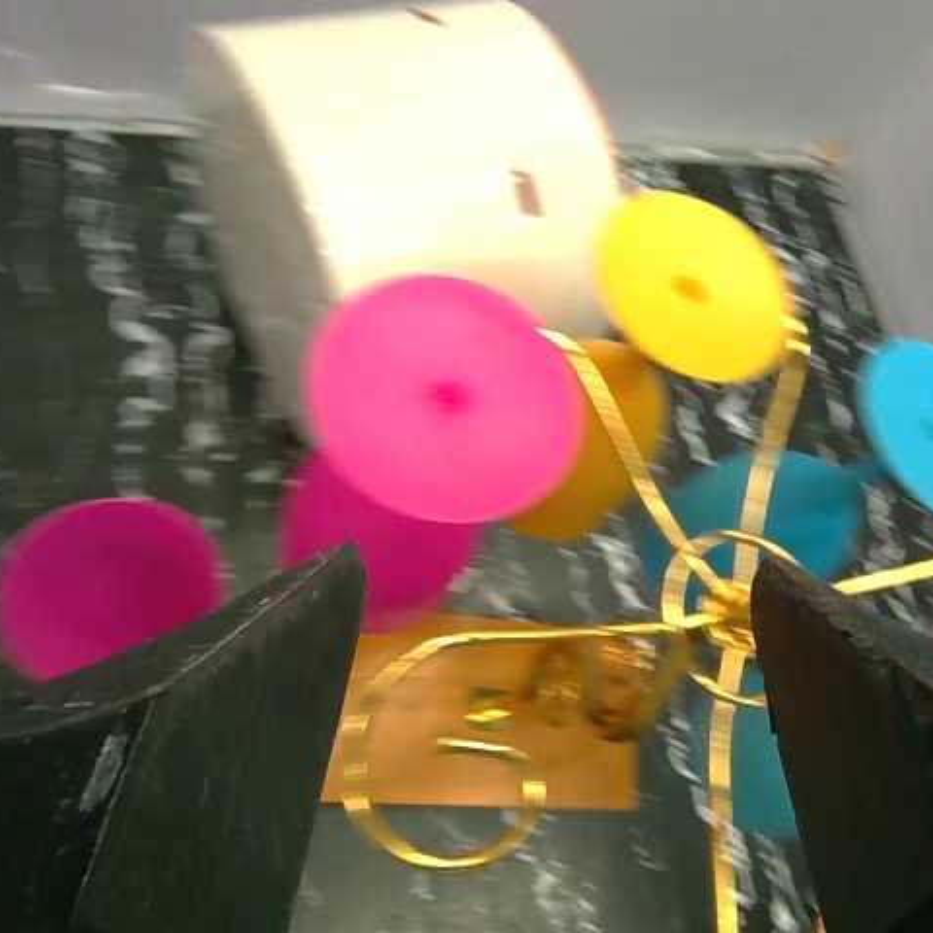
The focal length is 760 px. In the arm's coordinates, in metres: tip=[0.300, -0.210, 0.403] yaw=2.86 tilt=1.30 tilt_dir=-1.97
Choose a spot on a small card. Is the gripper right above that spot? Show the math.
Small card: pixel (587, 768)
Going straight down, the gripper lands at: (313, 722)
Gap right in the image ≈ 0.180 m
Gap up in the image ≈ -0.024 m
Image right, in the arm's axes = (cos(yaw), sin(yaw)) = (cos(2.86), sin(2.86)) = (-0.961, 0.278)
Image up, in the arm's axes = (-sin(yaw), cos(yaw)) = (-0.278, -0.961)
Move = gap right × image right + gap up × image up = 0.180 × (-0.961, 0.278) + (-0.024) × (-0.278, -0.961) = (-0.166, 0.073) m
New position = tip + move = (0.300, -0.210) + (-0.166, 0.073) = (0.134, -0.137) m
Length of the move = √((-0.166)² + 0.073²) = 0.181 m
Lined up (within 0.02 m)? 0.181 ≥ 0.02, so no
